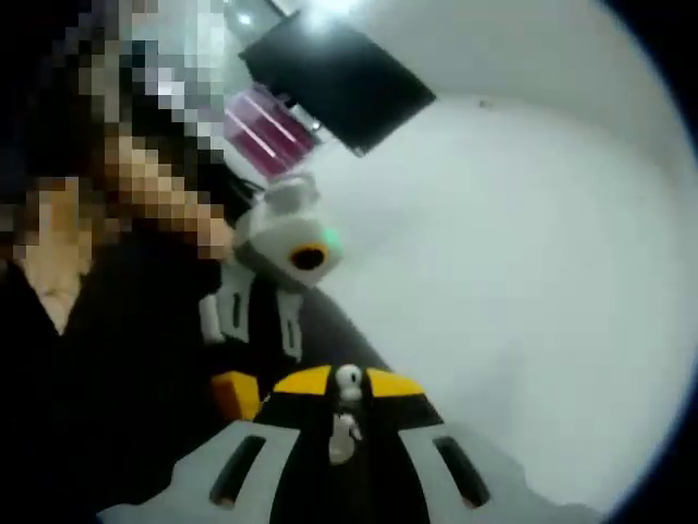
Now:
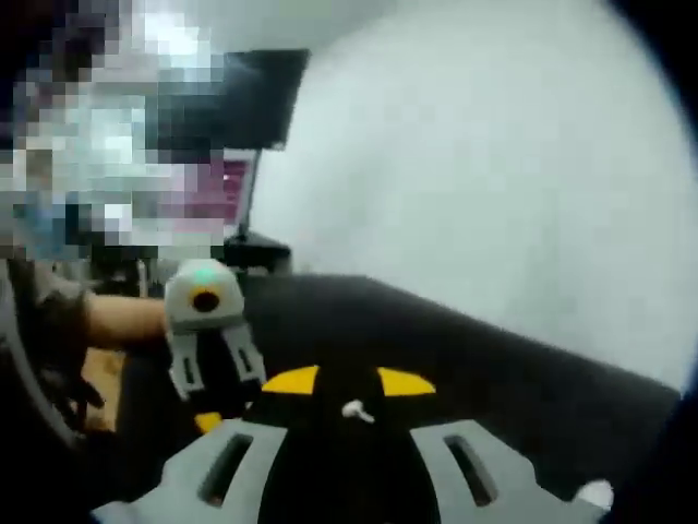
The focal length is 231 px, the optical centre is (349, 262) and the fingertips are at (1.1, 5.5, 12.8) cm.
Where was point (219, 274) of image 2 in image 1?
[341, 242]
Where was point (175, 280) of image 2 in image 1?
[296, 217]
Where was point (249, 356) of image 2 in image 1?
[293, 332]
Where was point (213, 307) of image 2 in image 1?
[308, 267]
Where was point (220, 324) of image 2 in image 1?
[284, 283]
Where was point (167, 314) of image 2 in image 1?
[244, 238]
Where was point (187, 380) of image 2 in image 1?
[232, 320]
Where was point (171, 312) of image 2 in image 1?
[258, 242]
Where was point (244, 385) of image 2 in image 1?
[286, 359]
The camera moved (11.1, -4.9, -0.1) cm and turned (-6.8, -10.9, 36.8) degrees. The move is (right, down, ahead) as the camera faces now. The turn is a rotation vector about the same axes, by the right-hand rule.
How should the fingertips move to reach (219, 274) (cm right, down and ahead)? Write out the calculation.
Match in image 1: (341, 242)
Lens distortion: too large to triangulate
Depth by eye ≈ 16.9 cm
Right of the camera ≈ -10.7 cm
Down from the camera ≈ 1.0 cm
Offset = (right, down, depth) − fingertips = (-10.7, 1.0, 16.9) − (1.1, 5.5, 12.8) = (-11.8, -4.5, 4.1) cm
Between the fingers? no
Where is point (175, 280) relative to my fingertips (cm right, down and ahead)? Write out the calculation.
Match in image 1: (296, 217)
Lens distortion: too large to triangulate
Depth by eye ≈ 14.4 cm
Right of the camera ≈ -13.8 cm
Down from the camera ≈ 1.4 cm
Offset = (right, down, depth) − fingertips = (-13.8, 1.4, 14.4) − (1.1, 5.5, 12.8) = (-14.9, -4.1, 1.6) cm
Between the fingers? no
